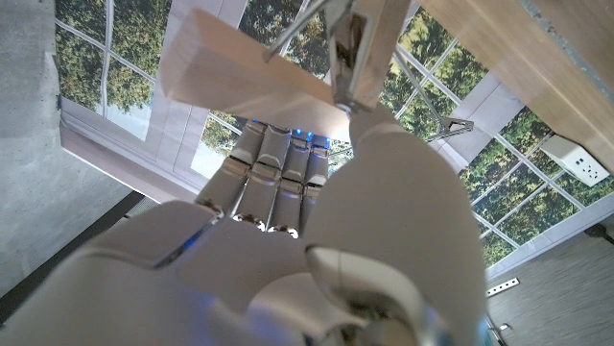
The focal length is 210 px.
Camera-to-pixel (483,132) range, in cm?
It's roughly 59.1 cm from the lens.

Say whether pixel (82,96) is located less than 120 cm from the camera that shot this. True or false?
true

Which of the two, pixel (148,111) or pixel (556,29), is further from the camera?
Pixel (148,111), I'd say.

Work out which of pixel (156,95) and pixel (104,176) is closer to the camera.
Pixel (156,95) is nearer the lens.

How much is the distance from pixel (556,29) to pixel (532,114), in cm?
Around 42.9 cm, point to point.

